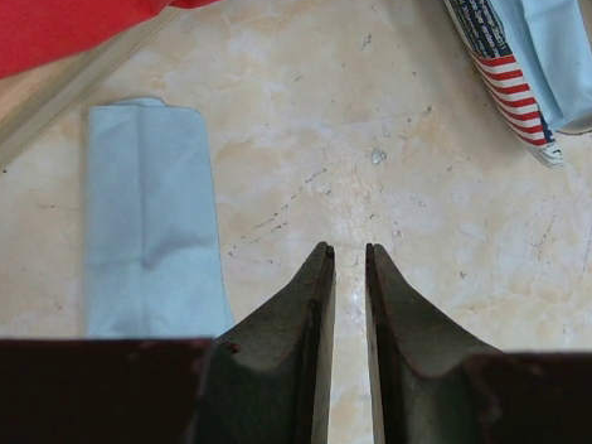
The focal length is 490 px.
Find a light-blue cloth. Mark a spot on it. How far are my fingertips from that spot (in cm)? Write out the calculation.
Where the fingertips would meet: pixel (350, 257), depth ≈ 14.9 cm
Light-blue cloth: pixel (153, 252), depth ≈ 23.3 cm
Ahead = object depth - fingertip depth = 23.3 - 14.9 = 8.4 cm
Right of the fingertips ≈ -9.4 cm
Down from the fingertips ≈ 0.9 cm
Total distance = sqrt(ahead^2 + right^2 + down^2) = sqrt(8.4^2 + (-9.4)^2 + 0.9^2) = 12.6 cm
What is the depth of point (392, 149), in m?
0.28
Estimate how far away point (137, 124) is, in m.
0.23
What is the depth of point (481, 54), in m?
0.26
